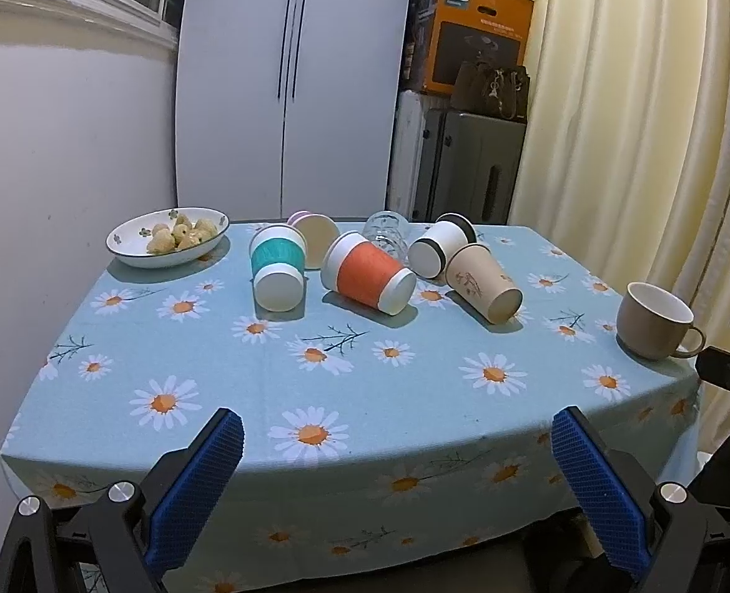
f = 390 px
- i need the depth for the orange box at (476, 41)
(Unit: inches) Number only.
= 50.1
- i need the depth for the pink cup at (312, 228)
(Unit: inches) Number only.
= 19.9
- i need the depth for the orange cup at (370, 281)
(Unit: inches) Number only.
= 16.5
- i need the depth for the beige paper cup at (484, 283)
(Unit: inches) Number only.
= 16.9
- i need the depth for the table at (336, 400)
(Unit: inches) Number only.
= 12.5
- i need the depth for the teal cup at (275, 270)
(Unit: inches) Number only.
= 15.8
